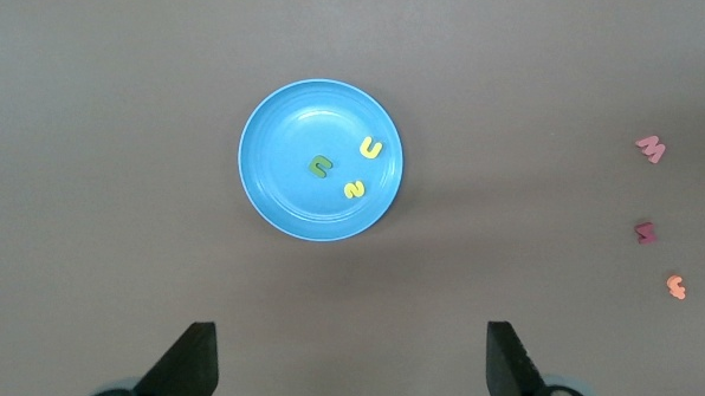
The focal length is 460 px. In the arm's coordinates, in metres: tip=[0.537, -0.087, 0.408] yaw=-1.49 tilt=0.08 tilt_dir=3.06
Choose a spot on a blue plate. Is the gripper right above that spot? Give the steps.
Blue plate: pixel (309, 177)
Where the gripper would land: (378, 153)
Gap right in the image: about -0.087 m
Gap up in the image: about -0.030 m
Image right, in the arm's axes = (cos(yaw), sin(yaw)) = (cos(-1.49), sin(-1.49)) = (0.081, -0.997)
Image up, in the arm's axes = (-sin(yaw), cos(yaw)) = (0.997, 0.081)
Move = gap right * image right + gap up * image up = -0.087 * (0.081, -0.997) + (-0.030) * (0.997, 0.081) = (-0.037, 0.084) m
New position = tip + move = (0.537, -0.087) + (-0.037, 0.084) = (0.500, -0.003) m
Length of the move = sqrt((-0.037)^2 + 0.084^2) = 0.092 m
Lined up (within 0.02 m)? 0.092 >= 0.02, so no
